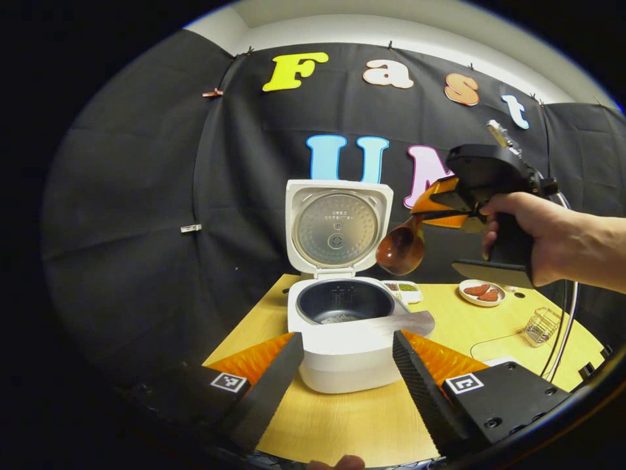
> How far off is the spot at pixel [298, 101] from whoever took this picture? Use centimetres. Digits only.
73.5
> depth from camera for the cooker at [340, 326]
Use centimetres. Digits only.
27.3
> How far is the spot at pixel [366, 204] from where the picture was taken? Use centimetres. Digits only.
44.8
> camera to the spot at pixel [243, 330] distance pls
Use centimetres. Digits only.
47.5
